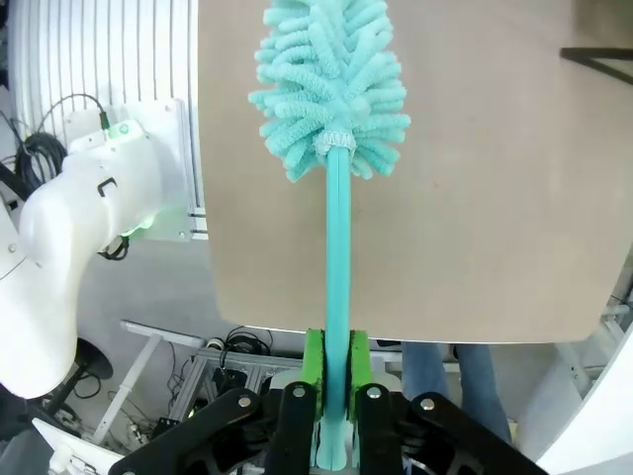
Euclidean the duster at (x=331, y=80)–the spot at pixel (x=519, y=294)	378 millimeters
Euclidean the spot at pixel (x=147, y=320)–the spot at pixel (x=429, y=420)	1630 millimeters
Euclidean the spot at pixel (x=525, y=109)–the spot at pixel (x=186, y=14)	439 millimeters
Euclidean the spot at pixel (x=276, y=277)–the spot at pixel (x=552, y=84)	389 millimeters
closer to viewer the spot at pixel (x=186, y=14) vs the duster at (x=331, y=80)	The duster at (x=331, y=80)
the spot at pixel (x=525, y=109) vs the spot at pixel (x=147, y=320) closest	The spot at pixel (x=525, y=109)
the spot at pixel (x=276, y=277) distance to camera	446 millimeters
